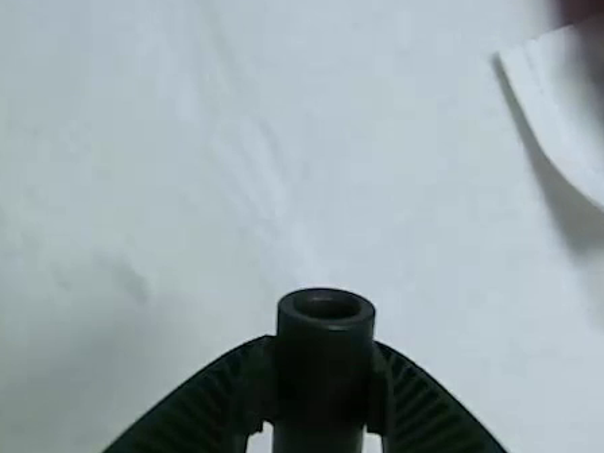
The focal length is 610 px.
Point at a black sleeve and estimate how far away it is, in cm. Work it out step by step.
Pixel: (325, 324)
Edge pixels: (275, 387), (373, 390)
Apparent span = √((373 − 275)² + (390 − 387)²) = 98 px
True span ≈ 2.2 cm
Distance from the camera = focal length × true span / apparent span = 610 × 2.2 / 98 = 13.7 cm
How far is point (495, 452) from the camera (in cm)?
9.9
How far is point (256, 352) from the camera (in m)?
0.13
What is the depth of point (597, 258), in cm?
24.0
